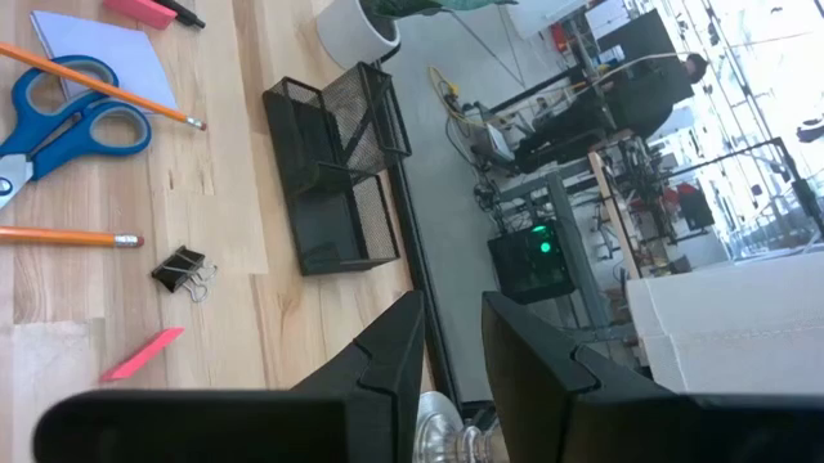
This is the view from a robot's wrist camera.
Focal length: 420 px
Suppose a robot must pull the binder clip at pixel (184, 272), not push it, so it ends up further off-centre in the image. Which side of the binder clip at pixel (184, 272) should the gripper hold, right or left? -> left
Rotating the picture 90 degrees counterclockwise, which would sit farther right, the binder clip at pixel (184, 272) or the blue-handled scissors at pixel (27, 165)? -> the binder clip
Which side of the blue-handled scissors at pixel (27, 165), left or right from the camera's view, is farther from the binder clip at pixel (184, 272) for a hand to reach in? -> left
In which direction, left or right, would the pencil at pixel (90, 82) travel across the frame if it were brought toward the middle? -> right
